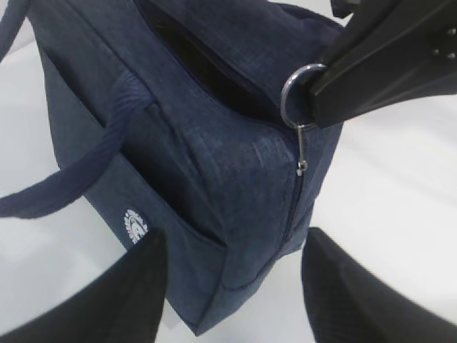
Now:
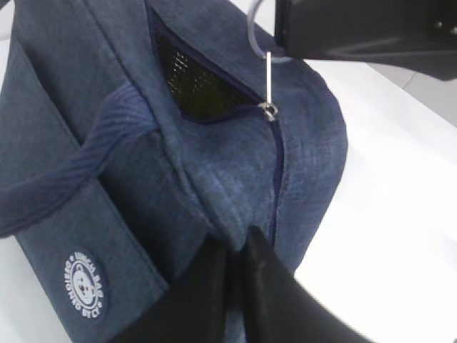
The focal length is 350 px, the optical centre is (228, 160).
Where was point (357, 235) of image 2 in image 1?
[397, 160]
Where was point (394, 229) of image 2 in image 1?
[438, 148]
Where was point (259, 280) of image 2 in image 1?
on the gripper
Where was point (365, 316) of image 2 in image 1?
[410, 233]
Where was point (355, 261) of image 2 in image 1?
[396, 185]
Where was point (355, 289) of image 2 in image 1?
[398, 210]
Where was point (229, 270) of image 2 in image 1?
on the gripper
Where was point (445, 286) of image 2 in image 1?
out of view
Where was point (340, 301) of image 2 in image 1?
[382, 223]
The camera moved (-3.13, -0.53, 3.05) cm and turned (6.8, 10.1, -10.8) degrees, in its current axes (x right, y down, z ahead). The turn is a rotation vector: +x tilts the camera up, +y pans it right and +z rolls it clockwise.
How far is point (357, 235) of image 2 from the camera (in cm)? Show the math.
Match in image 1: (397, 160)
Lens distortion: small
With the camera's turn undone = (397, 160) rotated by (-6.8, -10.1, 10.8) degrees = (321, 225)
Parallax in x = 321 - 357 = -36 px
Pixels from centre = 321 - 228 = 93 px
Depth = (focal length · move right - pixels from centre · move ahead) / parallax = (350 · (-3.13) - 93 · 3.05) / (-36) = (-1095.5 - 283.65) / (-36) = -1379.15 / (-36) = 38.3 cm
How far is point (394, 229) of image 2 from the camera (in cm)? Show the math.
Match in image 1: (438, 148)
Lens distortion: small
With the camera's turn undone = (438, 148) rotated by (-6.8, -10.1, 10.8) degrees = (358, 220)
Parallax in x = 358 - 394 = -36 px
Pixels from centre = 358 - 228 = 130 px
Depth = (focal length · move right - pixels from centre · move ahead) / parallax = (350 · (-3.13) - 130 · 3.05) / (-36) = (-1095.5 - 396.5) / (-36) = -1492 / (-36) = 41.4 cm
